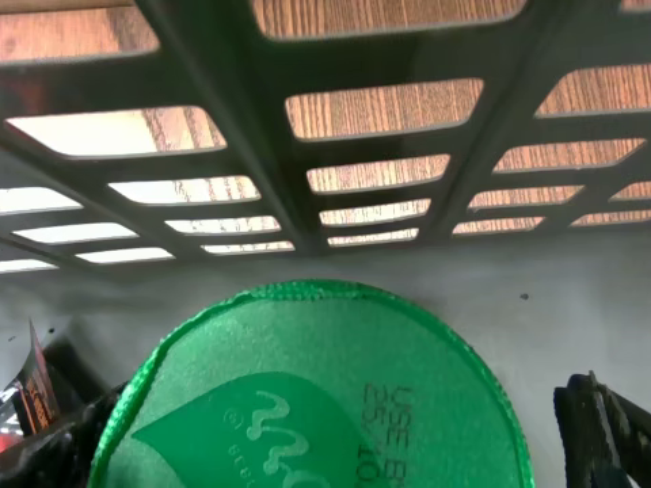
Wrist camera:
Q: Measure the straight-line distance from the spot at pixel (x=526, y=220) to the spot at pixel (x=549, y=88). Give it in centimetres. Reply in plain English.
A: Straight-line distance, the spot at pixel (x=526, y=220) to the spot at pixel (x=549, y=88): 7.1 centimetres.
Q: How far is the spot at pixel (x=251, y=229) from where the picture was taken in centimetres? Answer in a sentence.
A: From the look of it, the spot at pixel (x=251, y=229) is 11.5 centimetres from the camera.
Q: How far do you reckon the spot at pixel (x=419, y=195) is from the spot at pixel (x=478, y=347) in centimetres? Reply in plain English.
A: Straight-line distance, the spot at pixel (x=419, y=195) to the spot at pixel (x=478, y=347): 7.3 centimetres.
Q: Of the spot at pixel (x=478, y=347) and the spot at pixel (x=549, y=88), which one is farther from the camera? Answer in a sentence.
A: Comparing the spot at pixel (x=549, y=88) with the spot at pixel (x=478, y=347), the object at greater depth is the spot at pixel (x=478, y=347).
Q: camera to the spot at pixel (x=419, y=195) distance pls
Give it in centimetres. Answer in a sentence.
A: The spot at pixel (x=419, y=195) has a depth from the camera of 9.9 centimetres.
